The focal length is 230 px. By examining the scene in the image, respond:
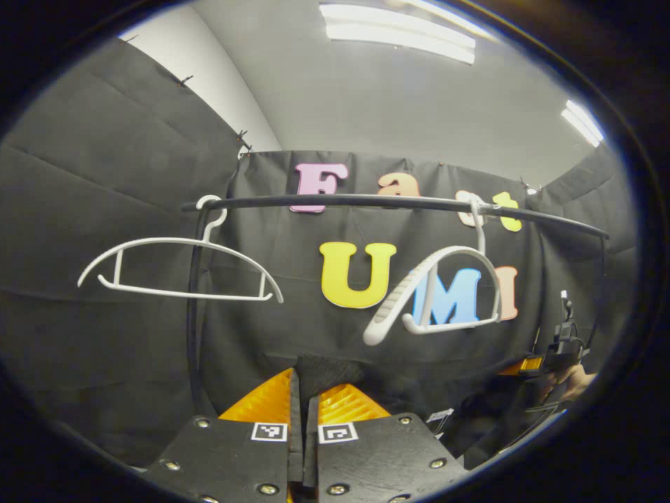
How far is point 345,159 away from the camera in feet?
3.845

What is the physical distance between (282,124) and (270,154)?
5.257 ft

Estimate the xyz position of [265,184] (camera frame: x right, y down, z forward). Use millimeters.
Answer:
(-376, -428, 1144)

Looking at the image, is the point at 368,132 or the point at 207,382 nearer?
the point at 207,382

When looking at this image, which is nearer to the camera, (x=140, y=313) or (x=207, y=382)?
(x=140, y=313)

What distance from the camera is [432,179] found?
3.485ft

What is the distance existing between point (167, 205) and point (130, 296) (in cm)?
43.9

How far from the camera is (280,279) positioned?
929 millimetres

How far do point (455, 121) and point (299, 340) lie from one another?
2.461 m

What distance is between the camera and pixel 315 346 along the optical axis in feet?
2.658

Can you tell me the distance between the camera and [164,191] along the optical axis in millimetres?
668

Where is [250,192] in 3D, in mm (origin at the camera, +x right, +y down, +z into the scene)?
(-461, -375, 1131)

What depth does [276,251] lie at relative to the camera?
989 millimetres

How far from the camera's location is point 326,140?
2.504 m

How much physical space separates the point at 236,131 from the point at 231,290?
1139 mm

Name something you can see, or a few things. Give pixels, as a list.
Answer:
- black rail (386,202)
- bare white hanger (179,268)
- dark upright post (192,315)

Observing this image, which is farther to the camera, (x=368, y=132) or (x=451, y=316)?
(x=368, y=132)

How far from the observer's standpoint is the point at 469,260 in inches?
35.09
